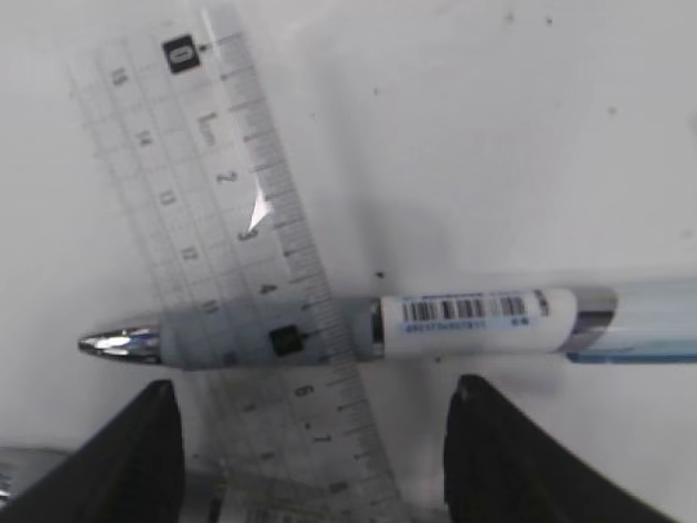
Before grasping the ruler seen at (x=252, y=301), should you move the gripper right? Answer: Nope.
